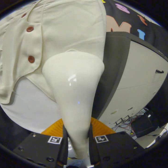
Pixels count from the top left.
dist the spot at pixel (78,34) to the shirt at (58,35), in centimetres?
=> 3.6
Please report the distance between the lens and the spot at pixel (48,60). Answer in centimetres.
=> 12.4
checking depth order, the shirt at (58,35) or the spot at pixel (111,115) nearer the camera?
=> shirt at (58,35)
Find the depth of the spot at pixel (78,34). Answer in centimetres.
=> 11.2
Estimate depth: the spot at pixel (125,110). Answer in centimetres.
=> 38.7
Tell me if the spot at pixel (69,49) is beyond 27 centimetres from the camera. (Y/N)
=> N.
